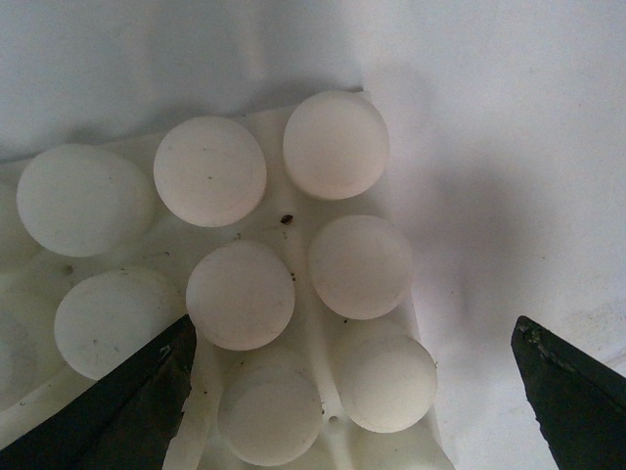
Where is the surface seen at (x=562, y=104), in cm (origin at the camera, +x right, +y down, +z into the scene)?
(8.1, -4.4, 12.6)

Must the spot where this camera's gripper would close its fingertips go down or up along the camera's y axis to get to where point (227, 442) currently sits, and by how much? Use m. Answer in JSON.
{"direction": "down", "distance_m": 0.027}

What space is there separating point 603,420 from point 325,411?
7.1 centimetres

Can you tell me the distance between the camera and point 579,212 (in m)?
0.129

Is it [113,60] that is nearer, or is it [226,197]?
[226,197]

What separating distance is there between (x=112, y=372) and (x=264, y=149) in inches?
2.65

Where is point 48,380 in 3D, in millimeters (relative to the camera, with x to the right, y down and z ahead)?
(-70, 37, 103)

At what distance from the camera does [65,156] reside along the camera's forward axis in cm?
8.9

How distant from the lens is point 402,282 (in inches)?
3.82

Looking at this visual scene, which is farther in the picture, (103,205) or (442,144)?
(442,144)

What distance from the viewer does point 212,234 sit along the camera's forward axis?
110mm

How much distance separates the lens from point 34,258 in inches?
4.18

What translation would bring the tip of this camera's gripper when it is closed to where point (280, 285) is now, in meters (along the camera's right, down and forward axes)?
(-0.016, -0.012, -0.007)

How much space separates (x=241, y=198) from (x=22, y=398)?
2.93 inches

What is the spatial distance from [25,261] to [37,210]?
0.085 ft

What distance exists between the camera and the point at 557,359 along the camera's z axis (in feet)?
0.272

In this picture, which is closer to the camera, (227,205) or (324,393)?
(227,205)

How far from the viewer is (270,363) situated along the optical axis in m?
0.100

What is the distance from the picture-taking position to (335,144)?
0.306ft

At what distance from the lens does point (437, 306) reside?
0.126 metres

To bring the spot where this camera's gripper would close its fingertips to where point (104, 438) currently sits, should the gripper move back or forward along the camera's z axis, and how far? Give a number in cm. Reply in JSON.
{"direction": "back", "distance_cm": 3.7}

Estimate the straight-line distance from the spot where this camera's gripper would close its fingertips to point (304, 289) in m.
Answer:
0.019

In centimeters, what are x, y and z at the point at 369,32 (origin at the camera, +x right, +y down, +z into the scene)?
(1.7, -6.3, 11.9)

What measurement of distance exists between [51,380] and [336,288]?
0.081m

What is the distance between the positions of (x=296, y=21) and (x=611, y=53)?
0.103m
